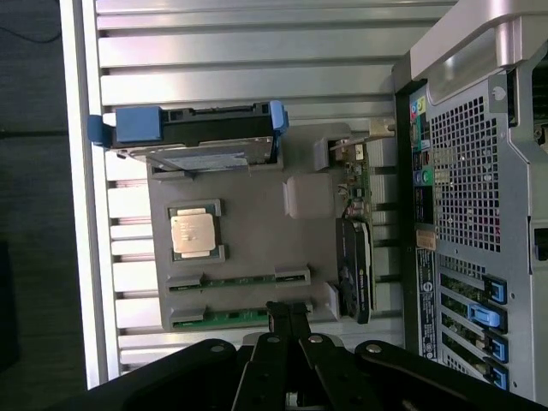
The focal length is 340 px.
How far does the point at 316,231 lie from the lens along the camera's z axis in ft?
1.178

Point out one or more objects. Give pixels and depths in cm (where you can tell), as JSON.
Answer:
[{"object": "grey holder", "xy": [257, 235], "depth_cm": 35.7}, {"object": "square silver processor", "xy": [193, 233], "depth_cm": 34.1}, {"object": "hard drive", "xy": [200, 159]}, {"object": "dark expansion card", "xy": [355, 265], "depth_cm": 28.8}, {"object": "ram", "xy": [238, 282], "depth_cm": 34.2}, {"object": "computer case", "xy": [467, 128], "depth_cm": 25.9}]

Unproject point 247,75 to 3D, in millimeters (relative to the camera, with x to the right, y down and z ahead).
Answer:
(-28, -143, 361)

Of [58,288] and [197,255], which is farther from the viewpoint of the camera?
[58,288]

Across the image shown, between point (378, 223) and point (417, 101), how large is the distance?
0.131 meters

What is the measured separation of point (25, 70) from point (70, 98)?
1129 mm

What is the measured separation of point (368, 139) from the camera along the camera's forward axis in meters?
0.255

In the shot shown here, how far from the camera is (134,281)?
1.188 ft

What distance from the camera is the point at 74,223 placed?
1191 millimetres

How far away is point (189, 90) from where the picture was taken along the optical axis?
1.177 ft

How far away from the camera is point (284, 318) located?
0.437 feet

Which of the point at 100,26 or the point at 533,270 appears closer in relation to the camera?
the point at 533,270

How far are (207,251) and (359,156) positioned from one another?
175mm

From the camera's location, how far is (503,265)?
22.5 cm

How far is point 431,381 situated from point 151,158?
0.215m

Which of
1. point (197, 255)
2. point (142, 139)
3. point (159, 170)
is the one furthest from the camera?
point (197, 255)

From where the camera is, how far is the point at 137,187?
360 mm

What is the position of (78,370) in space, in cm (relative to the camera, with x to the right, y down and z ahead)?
(-70.4, 58.1, 120.3)
